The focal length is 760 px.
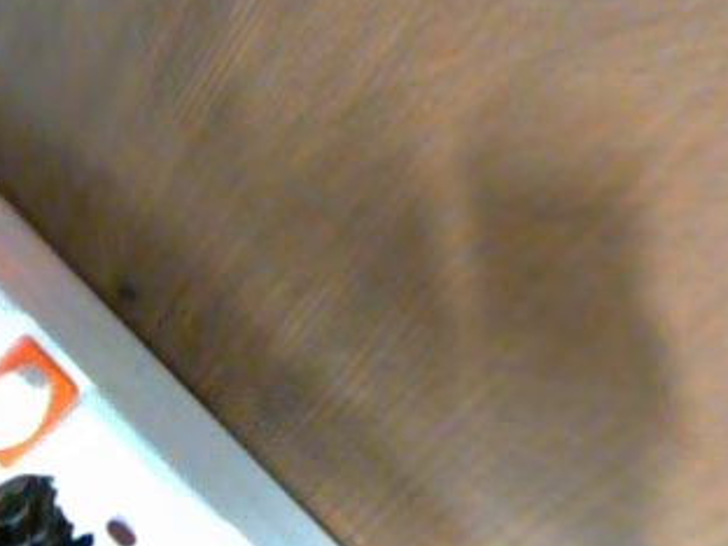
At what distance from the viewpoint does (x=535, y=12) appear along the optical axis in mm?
114

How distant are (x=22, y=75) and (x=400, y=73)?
0.08 meters

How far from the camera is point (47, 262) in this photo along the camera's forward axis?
15.7cm

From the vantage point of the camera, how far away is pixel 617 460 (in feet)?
0.41

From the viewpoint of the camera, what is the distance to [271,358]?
14.7cm

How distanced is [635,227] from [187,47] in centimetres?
8.6

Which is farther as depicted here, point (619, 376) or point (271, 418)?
point (271, 418)

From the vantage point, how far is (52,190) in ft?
0.53

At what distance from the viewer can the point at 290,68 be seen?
0.13 meters

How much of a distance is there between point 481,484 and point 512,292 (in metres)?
0.04

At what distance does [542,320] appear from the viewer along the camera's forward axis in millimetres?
124

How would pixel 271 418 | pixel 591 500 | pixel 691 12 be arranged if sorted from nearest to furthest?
pixel 691 12, pixel 591 500, pixel 271 418

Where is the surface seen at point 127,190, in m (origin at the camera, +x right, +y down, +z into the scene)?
(-0.046, -0.016, 0.153)

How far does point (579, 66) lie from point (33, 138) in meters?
0.11

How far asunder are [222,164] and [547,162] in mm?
61

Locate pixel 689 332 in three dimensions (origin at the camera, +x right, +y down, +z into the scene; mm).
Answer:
(51, 9, 114)

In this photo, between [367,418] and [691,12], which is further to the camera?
[367,418]

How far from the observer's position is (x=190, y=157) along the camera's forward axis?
14.5 centimetres

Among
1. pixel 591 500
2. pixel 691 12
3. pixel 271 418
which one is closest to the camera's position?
pixel 691 12

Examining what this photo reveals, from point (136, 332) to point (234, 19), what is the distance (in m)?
0.07

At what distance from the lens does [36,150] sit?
161 millimetres

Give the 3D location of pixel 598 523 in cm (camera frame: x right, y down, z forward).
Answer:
(4.0, 4.3, 12.8)

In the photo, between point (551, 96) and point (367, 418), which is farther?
point (367, 418)
